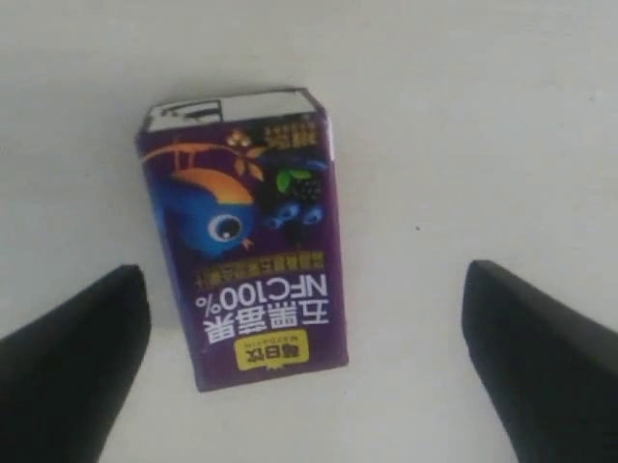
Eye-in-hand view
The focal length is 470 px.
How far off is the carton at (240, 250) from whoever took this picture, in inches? 5.0
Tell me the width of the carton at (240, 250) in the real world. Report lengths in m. 0.046
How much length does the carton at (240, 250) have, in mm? 86
